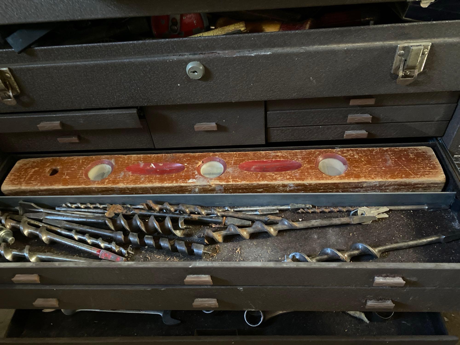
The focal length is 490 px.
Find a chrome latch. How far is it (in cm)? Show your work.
Location: (409, 61)
Endpoints: (397, 82), (420, 43)
Apparent size = sqrt((420 - 397)^2 + (82 - 43)^2) = 45 px
True size: about 5.6 cm
Distance from the camera = focal length * true size / apparent size = 490 * 5.6 / 45 = 61.0 cm
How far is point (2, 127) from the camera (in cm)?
70.7
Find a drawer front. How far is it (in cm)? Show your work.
Location: (366, 111)
Endpoints: (266, 119), (453, 111)
Apparent size = sqrt((453 - 266)^2 + (119 - 111)^2) = 187 px
True size: about 26.2 cm
Distance from the camera = focal length * true size / apparent size = 490 * 26.2 / 187 = 68.7 cm
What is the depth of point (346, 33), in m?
0.59
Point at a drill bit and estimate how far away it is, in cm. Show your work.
Location: (181, 205)
Endpoints: (56, 207), (308, 207)
Apparent size = 308 - 56 = 252 px
True size: about 36.0 cm
Distance from the camera = focal length * true size / apparent size = 490 * 36.0 / 252 = 70.0 cm
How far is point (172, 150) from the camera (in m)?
0.76
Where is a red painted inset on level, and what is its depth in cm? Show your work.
Location: (270, 165)
Endpoints: (237, 166), (301, 164)
Apparent size = sqrt((301 - 237)^2 + (166 - 164)^2) = 64 px
True size: about 9.4 cm
Distance from the camera = focal length * true size / apparent size = 490 * 9.4 / 64 = 72.0 cm
